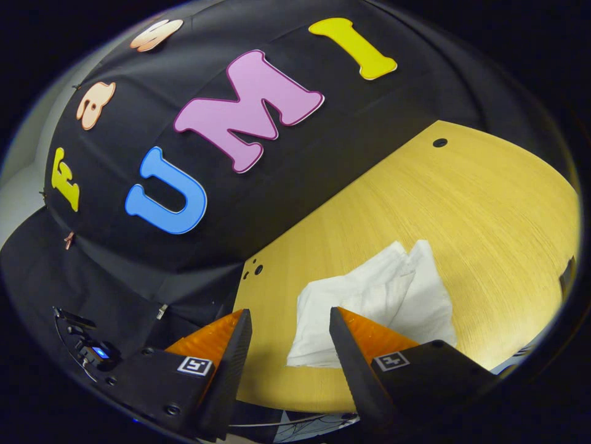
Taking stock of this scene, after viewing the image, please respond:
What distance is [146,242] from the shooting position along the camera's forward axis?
26.03 inches

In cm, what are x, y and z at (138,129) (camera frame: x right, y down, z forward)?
(-46.0, -32.1, 38.3)

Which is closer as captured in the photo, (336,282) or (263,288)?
(336,282)

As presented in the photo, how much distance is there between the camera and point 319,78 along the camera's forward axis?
1.412 feet

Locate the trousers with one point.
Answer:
(377,302)

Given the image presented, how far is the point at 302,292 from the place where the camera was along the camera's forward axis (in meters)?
0.476

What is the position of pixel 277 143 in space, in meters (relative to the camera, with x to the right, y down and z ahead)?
(-0.053, -0.272, 0.556)

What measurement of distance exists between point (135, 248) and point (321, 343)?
2.757 ft

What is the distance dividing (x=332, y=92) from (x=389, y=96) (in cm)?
22.4

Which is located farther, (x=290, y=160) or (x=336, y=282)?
(x=290, y=160)

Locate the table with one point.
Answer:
[482, 203]

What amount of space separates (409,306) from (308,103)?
24.17 inches

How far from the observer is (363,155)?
0.649 meters

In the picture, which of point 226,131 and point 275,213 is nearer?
point 226,131

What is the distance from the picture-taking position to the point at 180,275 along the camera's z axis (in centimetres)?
78.1

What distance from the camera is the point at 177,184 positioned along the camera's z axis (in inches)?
21.67

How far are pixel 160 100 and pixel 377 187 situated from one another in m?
0.735

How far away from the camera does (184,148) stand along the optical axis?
1.584ft

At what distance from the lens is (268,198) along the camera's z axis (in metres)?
0.684
